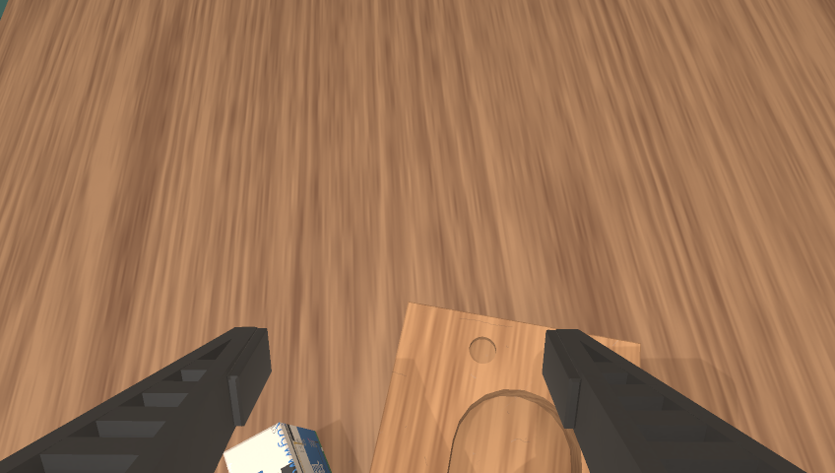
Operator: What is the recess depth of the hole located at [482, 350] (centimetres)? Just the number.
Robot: 0.4
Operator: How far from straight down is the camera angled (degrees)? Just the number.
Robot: 25
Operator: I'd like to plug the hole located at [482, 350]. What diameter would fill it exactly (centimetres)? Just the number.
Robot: 1.0
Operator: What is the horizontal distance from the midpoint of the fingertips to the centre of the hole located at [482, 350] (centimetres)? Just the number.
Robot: 2.7
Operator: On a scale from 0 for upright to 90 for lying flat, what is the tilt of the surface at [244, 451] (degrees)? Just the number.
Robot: 90
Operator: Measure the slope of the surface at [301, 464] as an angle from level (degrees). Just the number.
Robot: 90
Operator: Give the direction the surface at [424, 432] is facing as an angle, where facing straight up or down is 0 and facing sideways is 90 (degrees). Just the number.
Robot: 0
